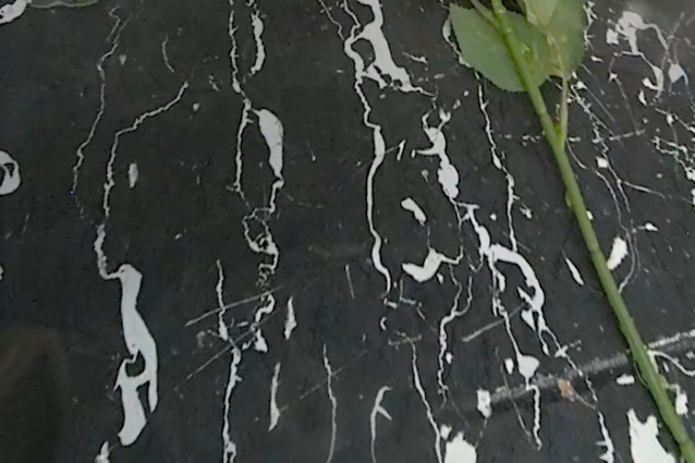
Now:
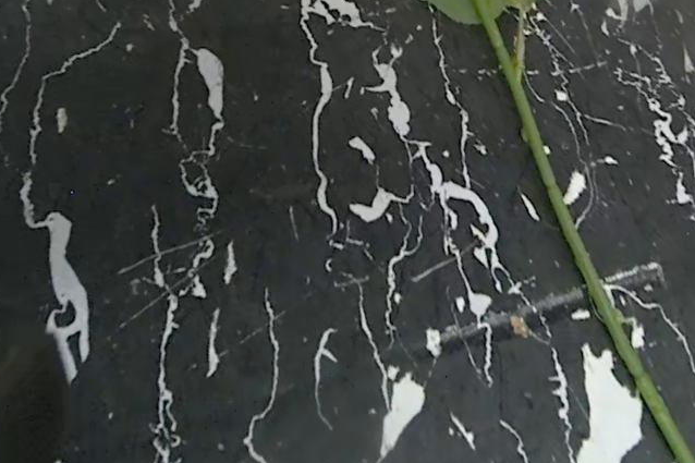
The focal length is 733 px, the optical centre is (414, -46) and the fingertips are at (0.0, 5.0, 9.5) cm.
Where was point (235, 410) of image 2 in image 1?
out of view
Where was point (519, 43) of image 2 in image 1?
[561, 110]
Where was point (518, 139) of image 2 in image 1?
[562, 204]
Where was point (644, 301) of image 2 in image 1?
[686, 368]
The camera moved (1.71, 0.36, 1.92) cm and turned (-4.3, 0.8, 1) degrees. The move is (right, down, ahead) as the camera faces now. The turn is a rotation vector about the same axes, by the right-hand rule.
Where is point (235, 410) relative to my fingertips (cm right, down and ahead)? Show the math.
Same point in image 1: out of view, so can't triangulate
Estimated depth ≈ 23.6 cm
Right of the camera ≈ -5.8 cm
Down from the camera ≈ 13.8 cm
Offset = (right, down, depth) − fingertips = (-5.8, 13.8, 23.6) − (0.0, 5.0, 9.5) = (-5.8, 8.8, 14.1) cm
Between the fingers? no
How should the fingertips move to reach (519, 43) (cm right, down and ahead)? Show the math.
Same point in image 1: (561, 110)
Lens distortion: small
Corrected for the turn = (561, 110) rotated by (4.3, -0.8, -1) degrees = (551, 51)
Parallax in x = 551 − 519 = 32 px
Pixels from centre = 551 − 414 = 137 px
Depth = (focal length × move right − pixels from centre × move ahead) / parallax = (733 × 1.71 − 137 × 1.92) / 32 = (1253.43 − 263.04) / 32 = 990.39 / 32 = 30.9 cm
Right of the camera ≈ 4.4 cm
Down from the camera ≈ 3.5 cm
Offset = (right, down, depth) − fingertips = (4.4, 3.5, 30.9) − (0.0, 5.0, 9.5) = (4.4, -1.5, 21.4) cm
Between the fingers? no
